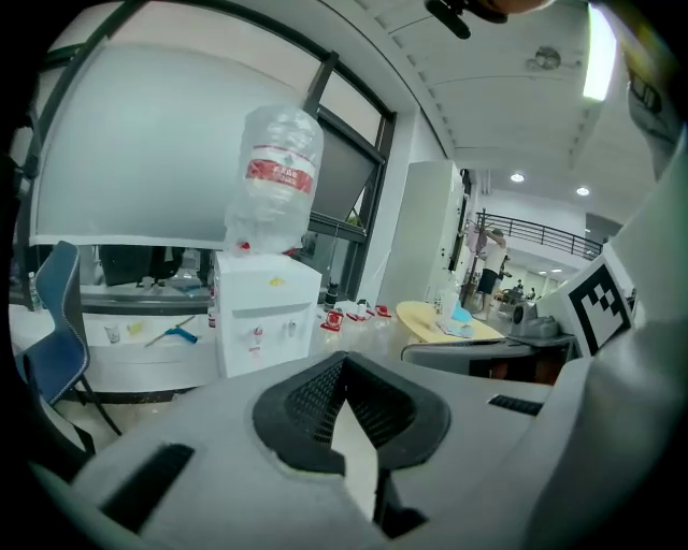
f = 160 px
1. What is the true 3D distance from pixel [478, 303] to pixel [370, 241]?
2.47 meters
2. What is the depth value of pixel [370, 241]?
1.57 meters
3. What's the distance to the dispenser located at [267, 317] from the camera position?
0.46 meters
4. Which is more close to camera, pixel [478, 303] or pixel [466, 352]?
pixel [466, 352]
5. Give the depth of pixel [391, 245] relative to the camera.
1.41 meters
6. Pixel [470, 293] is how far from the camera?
2.30 meters
